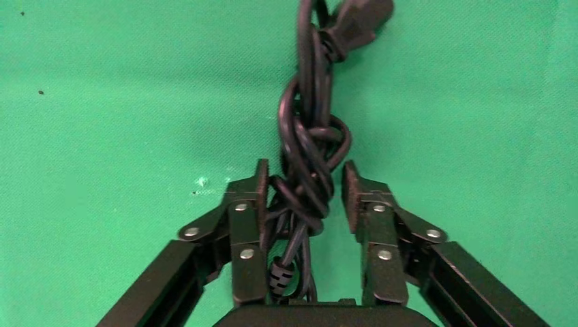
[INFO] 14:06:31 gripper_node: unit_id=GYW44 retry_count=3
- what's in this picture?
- A bundled black power cord lies on green fabric between the two open jaws of a black gripper.
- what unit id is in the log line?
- GYW44
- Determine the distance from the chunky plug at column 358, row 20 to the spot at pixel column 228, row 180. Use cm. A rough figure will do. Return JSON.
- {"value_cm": 11}
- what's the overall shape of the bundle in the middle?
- It's long and narrow, with tangled loops wrapped around the middle.
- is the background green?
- Yes, it's green.
